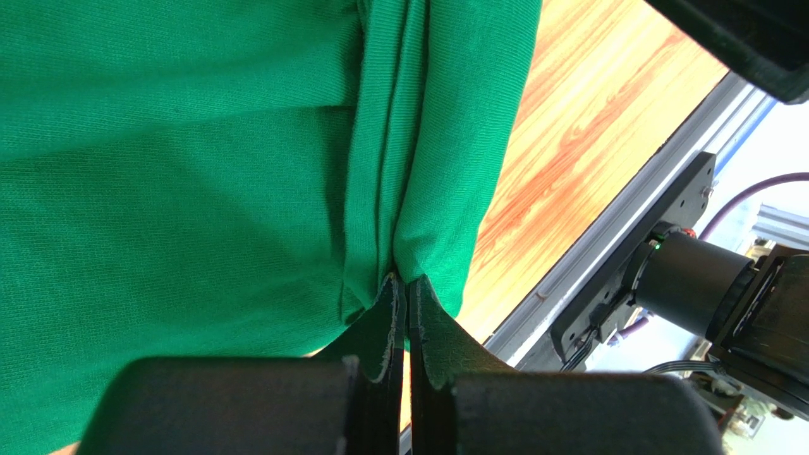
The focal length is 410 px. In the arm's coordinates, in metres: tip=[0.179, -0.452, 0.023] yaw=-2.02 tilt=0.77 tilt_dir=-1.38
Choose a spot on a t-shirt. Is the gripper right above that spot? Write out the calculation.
T-shirt: pixel (189, 142)
Where the gripper would land: (395, 274)
Error right in the picture ≈ -0.060 m
Error up in the picture ≈ 0.059 m
Picture right, in the arm's axes = (cos(yaw), sin(yaw)) = (cos(-2.02), sin(-2.02)) = (-0.434, -0.901)
Picture up, in the arm's axes = (-sin(yaw), cos(yaw)) = (0.901, -0.434)
Move = error right × picture right + error up × picture up = -0.060 × (-0.434, -0.901) + 0.059 × (0.901, -0.434) = (0.079, 0.028) m
New position = tip + move = (0.179, -0.452) + (0.079, 0.028) = (0.258, -0.424) m
Distance to move = √(0.079² + 0.028²) = 0.084 m
Lined up (within 0.02 m)? 0.084 ≥ 0.02, so no
